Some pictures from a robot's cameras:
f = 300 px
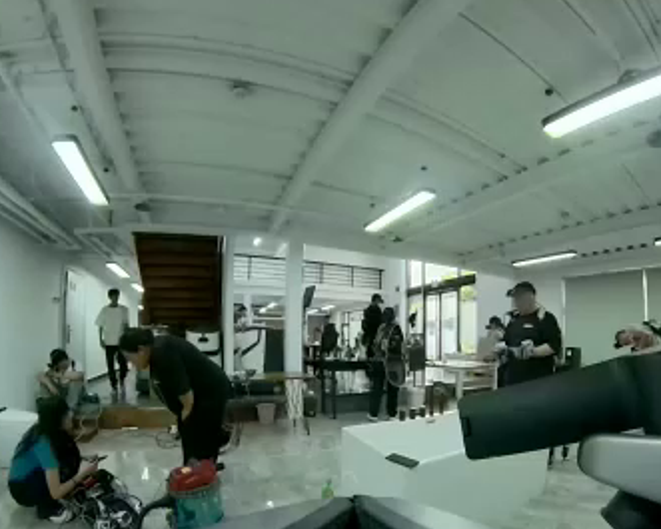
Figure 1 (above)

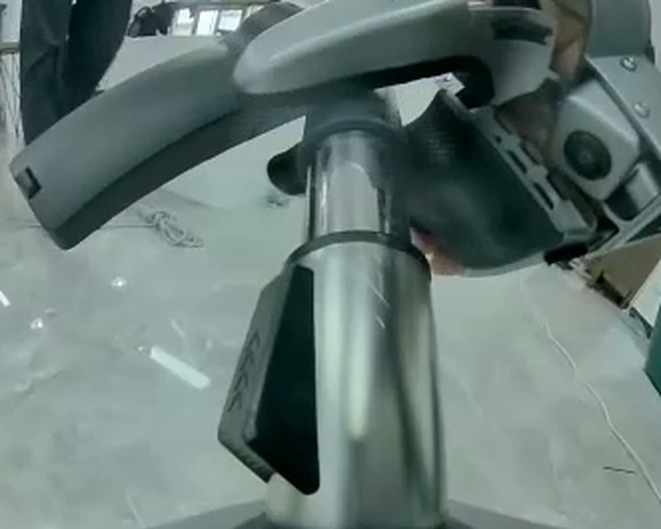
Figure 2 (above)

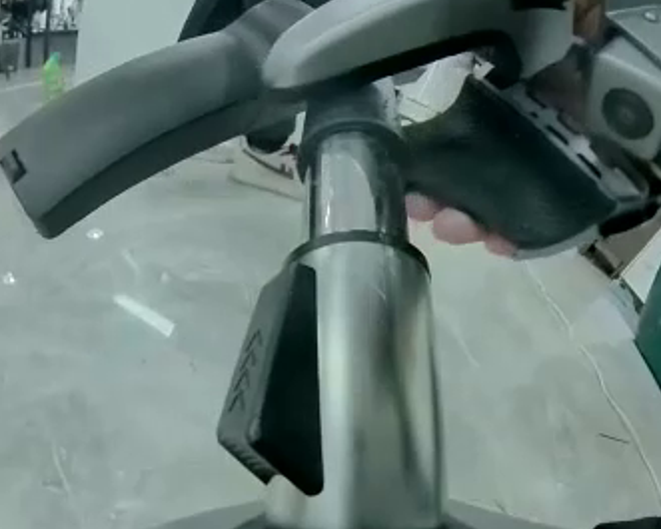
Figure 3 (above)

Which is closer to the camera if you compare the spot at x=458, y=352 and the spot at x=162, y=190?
The spot at x=458, y=352
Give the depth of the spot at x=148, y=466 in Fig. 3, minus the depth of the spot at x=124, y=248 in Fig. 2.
-1.6 ft
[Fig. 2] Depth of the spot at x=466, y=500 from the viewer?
Approx. 1.0 ft
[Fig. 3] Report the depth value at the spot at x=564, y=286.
Approx. 3.8 ft
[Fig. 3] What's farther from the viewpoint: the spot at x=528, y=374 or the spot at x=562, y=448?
The spot at x=528, y=374
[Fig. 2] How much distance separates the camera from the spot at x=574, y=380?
Approx. 2.3 ft
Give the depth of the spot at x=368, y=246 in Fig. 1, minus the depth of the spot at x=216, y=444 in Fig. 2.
16.2 ft
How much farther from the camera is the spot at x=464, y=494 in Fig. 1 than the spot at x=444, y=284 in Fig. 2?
0.6 ft
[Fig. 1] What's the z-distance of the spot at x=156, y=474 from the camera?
Approx. 6.5 ft
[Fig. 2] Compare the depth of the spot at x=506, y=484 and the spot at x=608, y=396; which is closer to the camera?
The spot at x=506, y=484
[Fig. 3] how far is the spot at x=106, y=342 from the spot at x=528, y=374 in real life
Approx. 2.3 ft
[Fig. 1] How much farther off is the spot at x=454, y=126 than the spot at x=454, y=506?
Approx. 4.0 ft
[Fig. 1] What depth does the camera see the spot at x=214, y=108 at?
Approx. 7.5 ft
